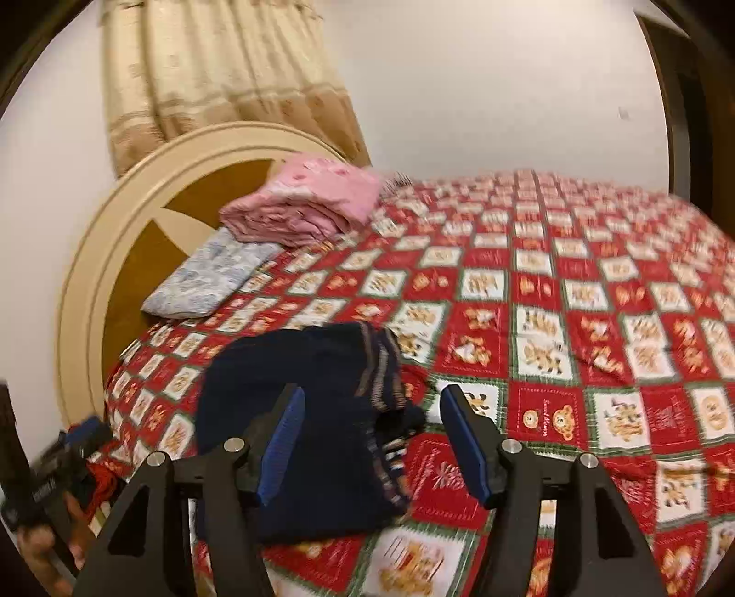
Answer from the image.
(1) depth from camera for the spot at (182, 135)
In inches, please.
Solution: 27.4 in
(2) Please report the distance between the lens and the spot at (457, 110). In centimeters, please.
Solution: 149.0 cm
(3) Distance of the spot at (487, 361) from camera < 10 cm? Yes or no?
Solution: no
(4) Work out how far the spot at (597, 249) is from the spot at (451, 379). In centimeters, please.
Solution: 50.3 cm
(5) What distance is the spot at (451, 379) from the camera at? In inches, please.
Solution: 13.1 in
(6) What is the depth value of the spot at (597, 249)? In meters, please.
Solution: 0.479 m
